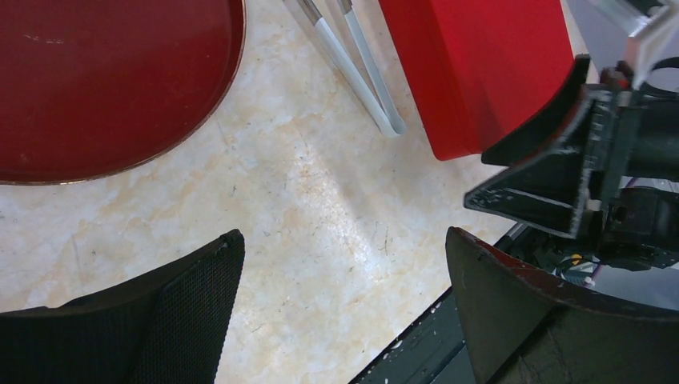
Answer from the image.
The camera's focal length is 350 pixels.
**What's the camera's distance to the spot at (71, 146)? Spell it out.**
two hundred seventy-six millimetres

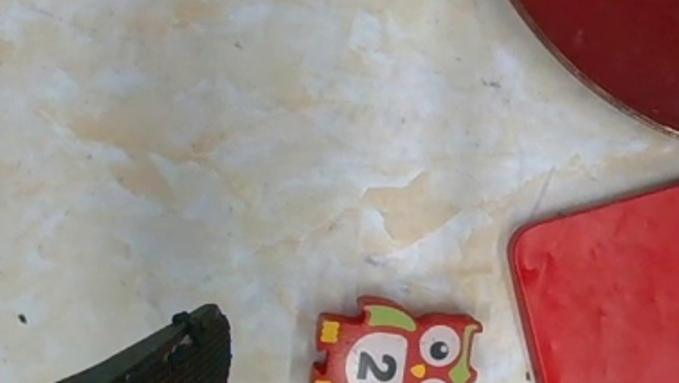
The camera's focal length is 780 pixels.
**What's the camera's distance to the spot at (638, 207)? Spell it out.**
three hundred forty-two millimetres

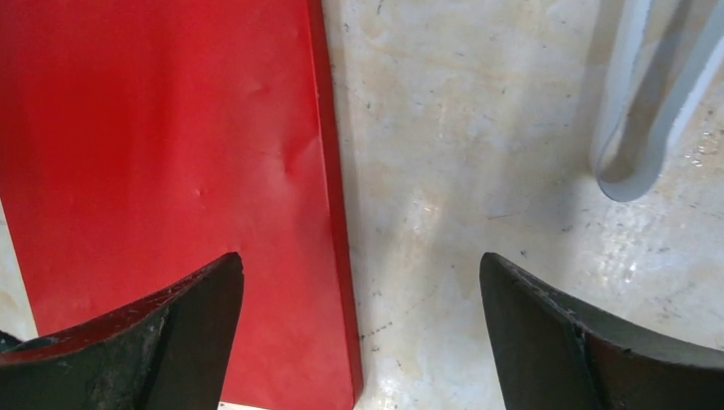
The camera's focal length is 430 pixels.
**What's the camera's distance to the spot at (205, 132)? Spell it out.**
one hundred eighty-nine millimetres

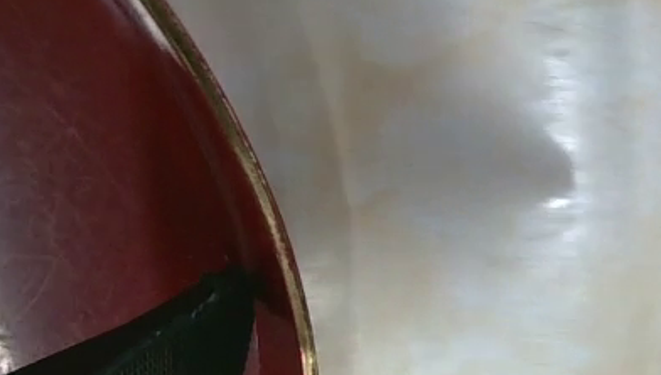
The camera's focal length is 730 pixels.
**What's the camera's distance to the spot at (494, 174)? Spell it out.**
one hundred sixty millimetres

